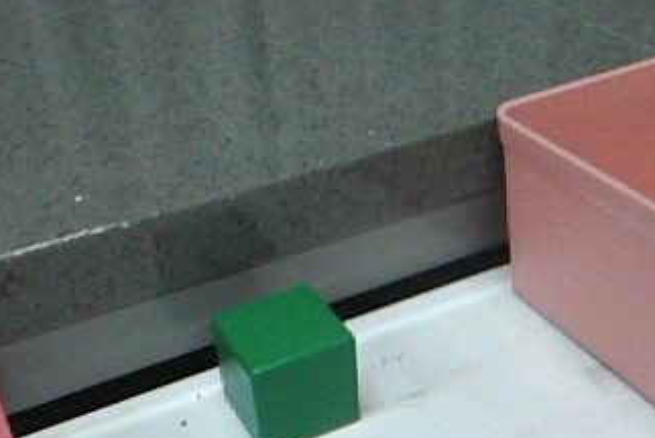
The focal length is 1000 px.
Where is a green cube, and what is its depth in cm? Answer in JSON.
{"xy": [285, 349], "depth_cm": 41.9}
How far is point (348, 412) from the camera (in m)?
0.446
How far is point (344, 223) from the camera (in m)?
0.477
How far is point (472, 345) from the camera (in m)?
0.490
